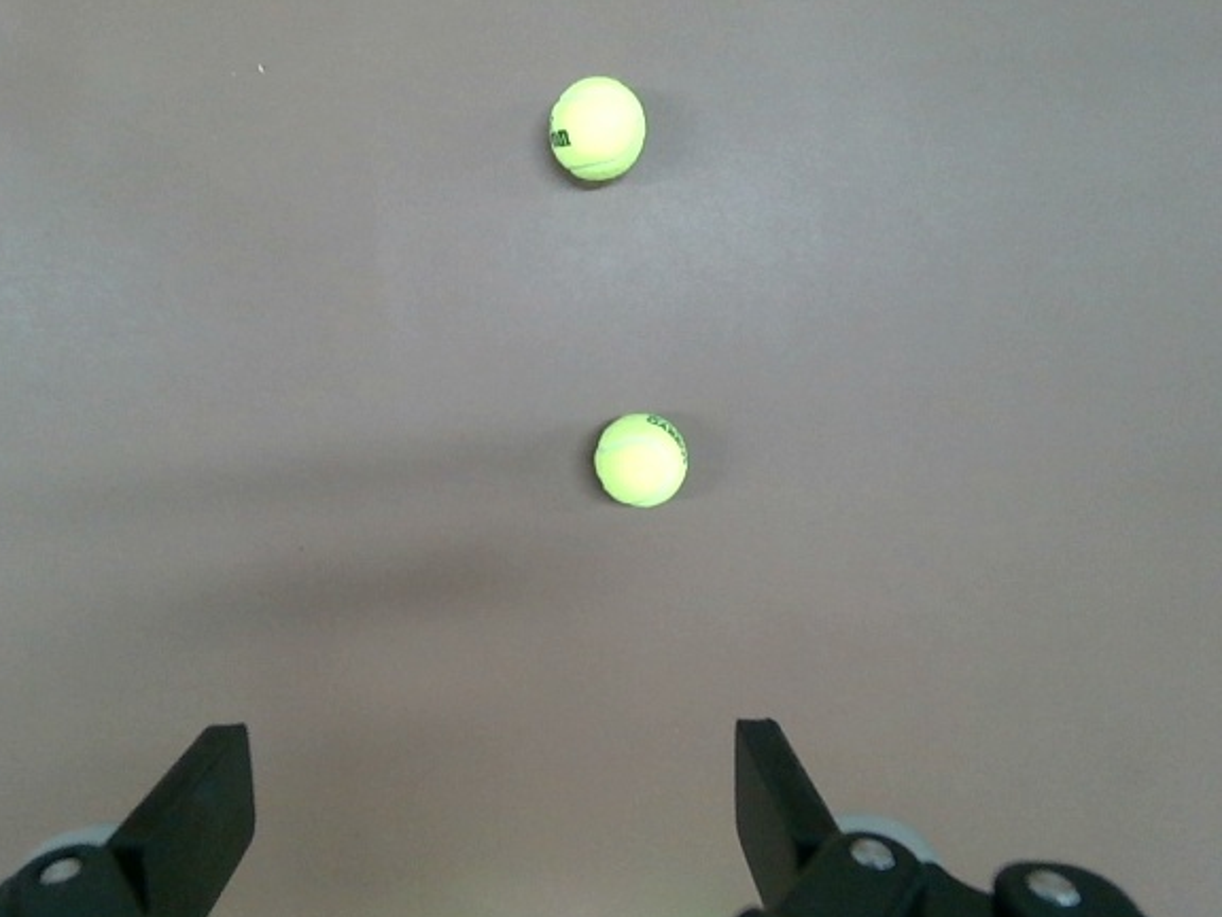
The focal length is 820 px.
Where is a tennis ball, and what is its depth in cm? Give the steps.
Position in the image: (597, 126)
Opposite edges: (597, 77), (597, 181)
Apparent size = 181 - 77 = 104 px
True size ~ 6.8 cm
Distance = focal length * true size / apparent size = 820 * 6.8 / 104 = 53.6 cm
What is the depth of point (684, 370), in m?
0.63
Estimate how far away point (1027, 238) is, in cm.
60.7
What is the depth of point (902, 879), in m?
0.10
